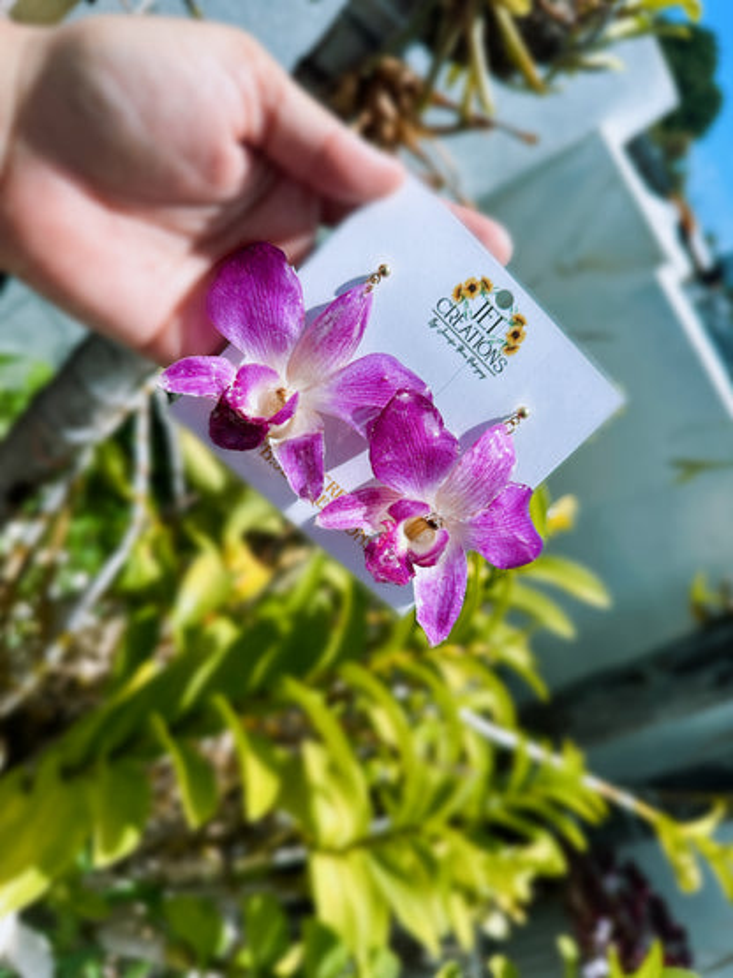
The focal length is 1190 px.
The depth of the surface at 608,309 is 93.9 centimetres.
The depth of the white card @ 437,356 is 35.1 centimetres.
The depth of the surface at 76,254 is 45.6 centimetres.
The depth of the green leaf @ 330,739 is 55.0 centimetres.
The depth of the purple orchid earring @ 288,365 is 35.9 centimetres.
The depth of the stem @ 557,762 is 68.7 centimetres.
